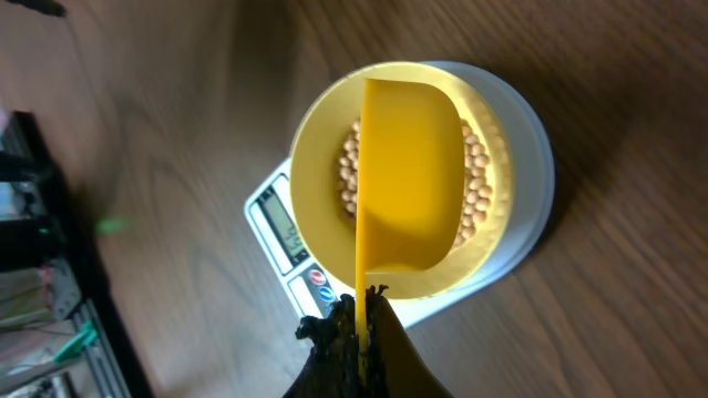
### From this vantage point, how far off is the surface at (130, 287)?
41.6 centimetres.

### Between the surface at (201, 62) and the surface at (603, 369), which is at greater depth?
The surface at (201, 62).

### Distance of the surface at (155, 224) from the lens?
39.0 centimetres.

### What's the distance between the surface at (629, 221) and the surface at (130, 287)?
47.9 centimetres.

### Is the distance from the camera to the surface at (627, 63) smaller than the distance from the camera to the surface at (38, 225)?
Yep.

### How much distance separates the camera from the surface at (629, 221)?
20.5 centimetres.

